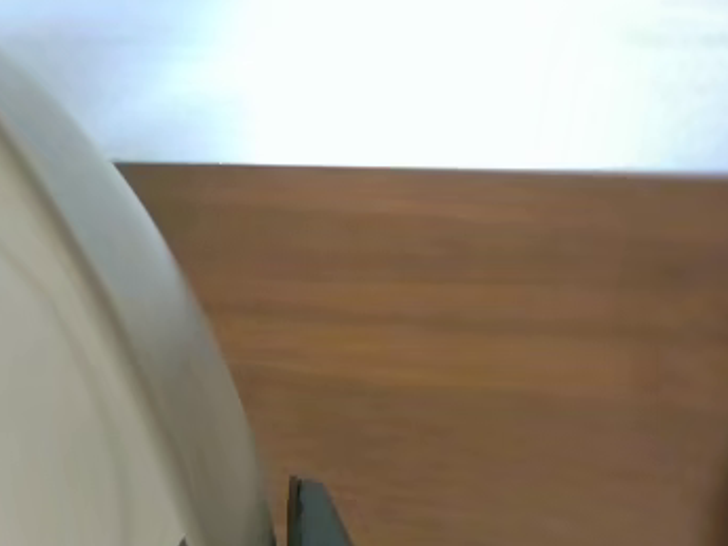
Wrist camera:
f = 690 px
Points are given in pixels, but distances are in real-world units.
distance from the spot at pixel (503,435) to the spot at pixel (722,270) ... 15.9 centimetres
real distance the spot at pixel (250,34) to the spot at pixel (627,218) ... 25.1 centimetres
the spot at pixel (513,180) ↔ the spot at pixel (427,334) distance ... 12.0 centimetres
